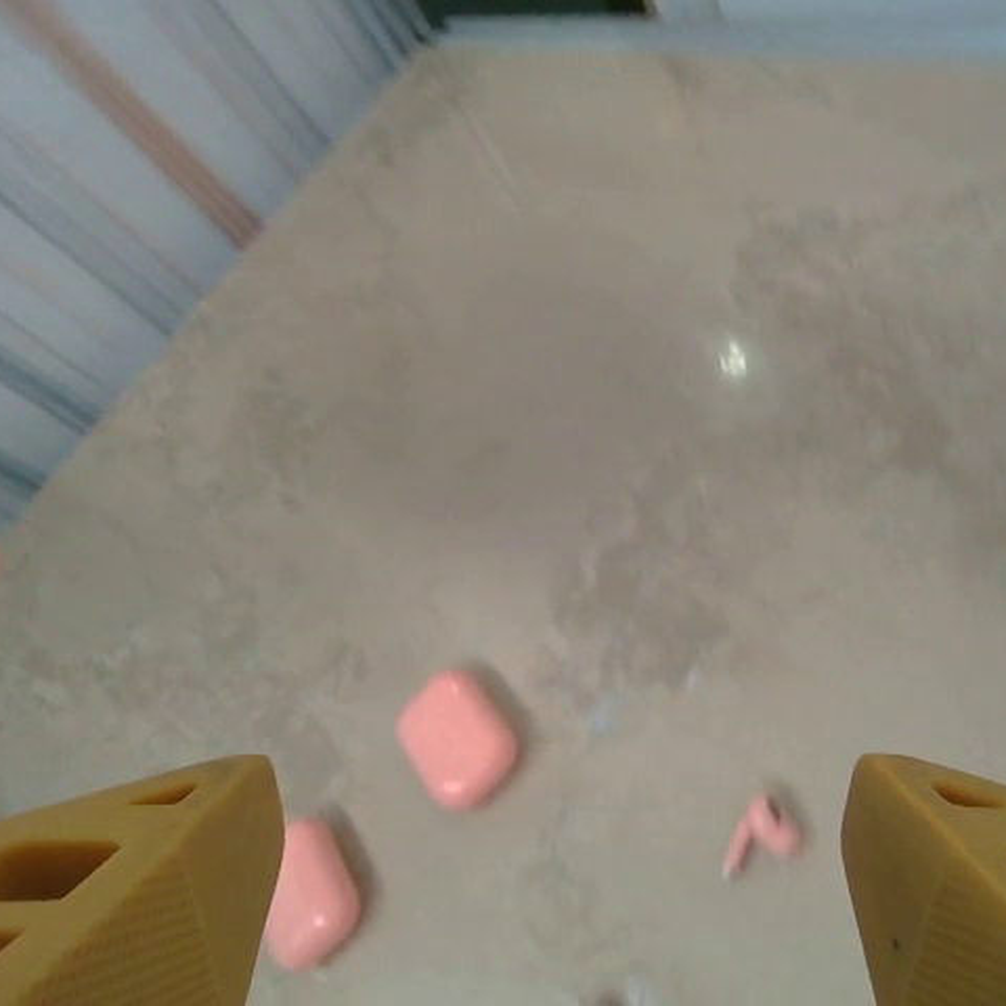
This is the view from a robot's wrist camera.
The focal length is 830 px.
Operator: If the pink earbud at (x=763, y=826) must end up exactly halfway across the photo, which way does it travel, right or left?
1. left
2. right
Robot: 1
Operator: Relative to the pink earbud at (x=763, y=826), is the camera's pointing error a leftward one?
1. no
2. yes
Robot: 2
